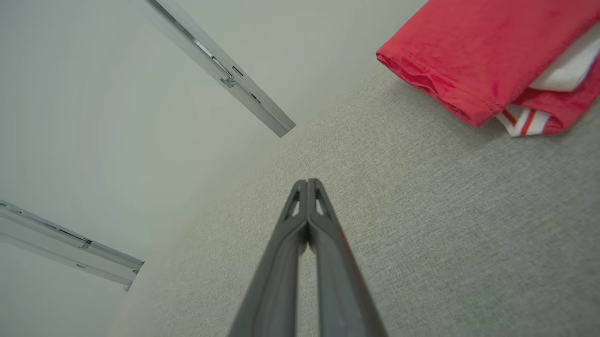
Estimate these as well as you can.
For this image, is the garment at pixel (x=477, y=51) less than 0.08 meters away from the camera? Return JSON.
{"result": false}
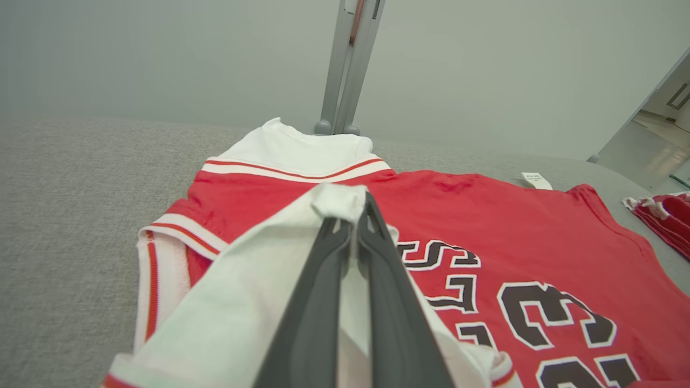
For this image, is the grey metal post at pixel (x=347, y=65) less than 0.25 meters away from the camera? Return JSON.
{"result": false}
